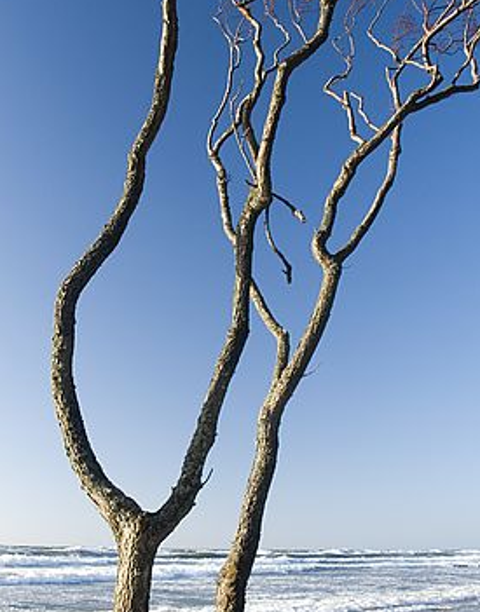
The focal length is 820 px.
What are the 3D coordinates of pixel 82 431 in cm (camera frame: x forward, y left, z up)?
(524, 102, -82)

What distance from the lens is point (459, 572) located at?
129ft

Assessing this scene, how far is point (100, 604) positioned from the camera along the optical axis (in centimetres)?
2040

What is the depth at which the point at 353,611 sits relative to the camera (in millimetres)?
20034

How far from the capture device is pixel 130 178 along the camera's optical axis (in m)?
5.47

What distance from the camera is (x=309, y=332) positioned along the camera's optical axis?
6042 millimetres

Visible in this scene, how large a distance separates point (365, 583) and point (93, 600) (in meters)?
12.6

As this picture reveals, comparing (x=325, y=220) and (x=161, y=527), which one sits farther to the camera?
(x=325, y=220)

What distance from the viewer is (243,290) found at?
580cm

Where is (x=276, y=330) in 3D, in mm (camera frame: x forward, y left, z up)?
(6426, -284, -194)

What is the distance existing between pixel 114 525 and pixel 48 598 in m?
18.0

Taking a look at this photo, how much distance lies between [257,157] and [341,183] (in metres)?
0.71

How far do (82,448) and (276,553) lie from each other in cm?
6253

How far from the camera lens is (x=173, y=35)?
5.58m

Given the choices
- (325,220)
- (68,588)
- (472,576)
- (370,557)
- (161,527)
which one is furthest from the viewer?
(370,557)

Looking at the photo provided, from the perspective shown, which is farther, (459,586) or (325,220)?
(459,586)

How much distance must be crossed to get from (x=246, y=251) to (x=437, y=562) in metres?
51.0

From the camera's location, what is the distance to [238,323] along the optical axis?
5.71 meters

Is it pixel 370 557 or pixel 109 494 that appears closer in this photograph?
pixel 109 494

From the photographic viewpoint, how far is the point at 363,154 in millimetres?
6374

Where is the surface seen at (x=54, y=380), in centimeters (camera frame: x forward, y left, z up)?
(527, 121, -49)

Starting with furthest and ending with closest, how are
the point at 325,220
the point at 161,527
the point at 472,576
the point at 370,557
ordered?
the point at 370,557 > the point at 472,576 > the point at 325,220 > the point at 161,527

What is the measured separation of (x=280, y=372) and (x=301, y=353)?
33 cm
